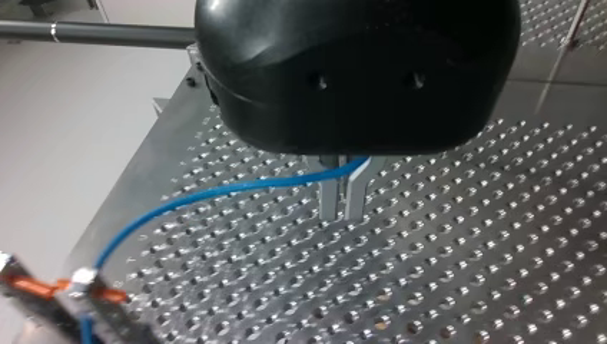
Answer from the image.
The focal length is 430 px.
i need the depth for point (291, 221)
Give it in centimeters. 33.6cm.
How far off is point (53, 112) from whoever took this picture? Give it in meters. 1.619m.
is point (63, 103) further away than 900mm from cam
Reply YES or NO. YES.
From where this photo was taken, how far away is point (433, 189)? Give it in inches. 13.8in.
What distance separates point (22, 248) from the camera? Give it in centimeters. 122.6cm.
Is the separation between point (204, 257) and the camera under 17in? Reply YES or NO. YES.
